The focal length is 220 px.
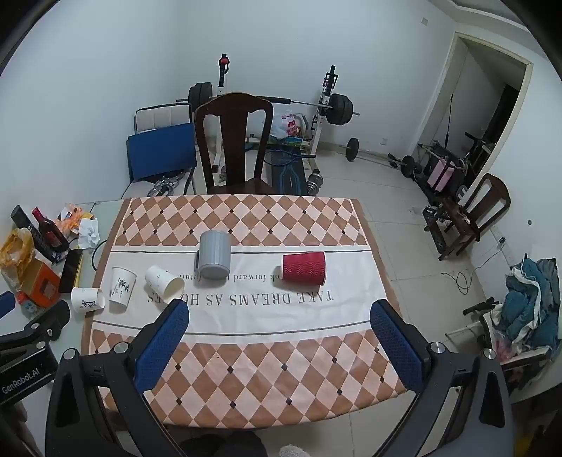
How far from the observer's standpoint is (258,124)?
2.16 metres

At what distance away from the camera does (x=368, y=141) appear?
95.92 inches

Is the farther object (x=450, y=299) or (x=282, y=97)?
(x=282, y=97)

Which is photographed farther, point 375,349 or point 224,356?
point 375,349

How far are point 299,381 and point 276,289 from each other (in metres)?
0.23

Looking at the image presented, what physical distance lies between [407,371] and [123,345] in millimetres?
117

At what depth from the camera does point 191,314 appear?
462 millimetres

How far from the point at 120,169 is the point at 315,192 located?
1524 mm

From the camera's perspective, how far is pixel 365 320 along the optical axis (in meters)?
0.51

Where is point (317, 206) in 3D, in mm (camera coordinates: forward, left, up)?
(743, -131, 112)

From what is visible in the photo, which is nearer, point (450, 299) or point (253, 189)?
point (253, 189)

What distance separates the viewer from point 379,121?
219.6 centimetres

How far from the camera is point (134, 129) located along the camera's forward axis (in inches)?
41.24

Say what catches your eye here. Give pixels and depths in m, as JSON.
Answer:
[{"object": "red ribbed paper cup", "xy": [304, 268], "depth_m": 0.508}, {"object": "grey ribbed mug", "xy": [214, 254], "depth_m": 0.484}, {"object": "white paper cup", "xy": [164, 282], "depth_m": 0.431}]

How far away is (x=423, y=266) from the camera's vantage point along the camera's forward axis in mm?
1579

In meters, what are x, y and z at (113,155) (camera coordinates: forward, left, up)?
(0.879, 0.921, 0.463)

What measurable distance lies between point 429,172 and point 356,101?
5.096ft

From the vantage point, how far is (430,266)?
1583 millimetres
